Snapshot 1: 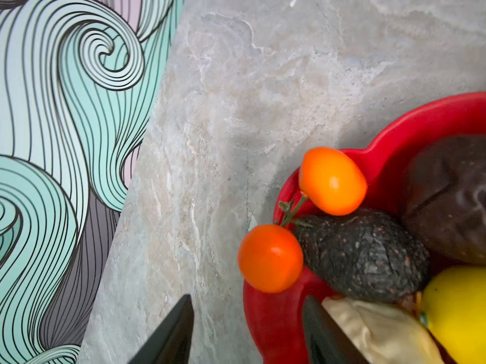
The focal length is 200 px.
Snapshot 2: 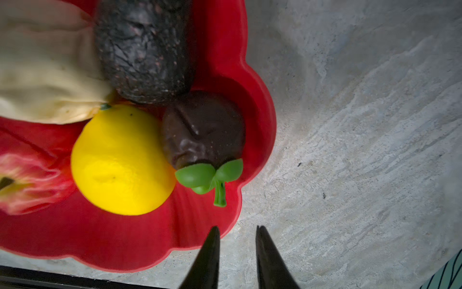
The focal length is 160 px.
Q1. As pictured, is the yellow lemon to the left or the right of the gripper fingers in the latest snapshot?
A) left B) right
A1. A)

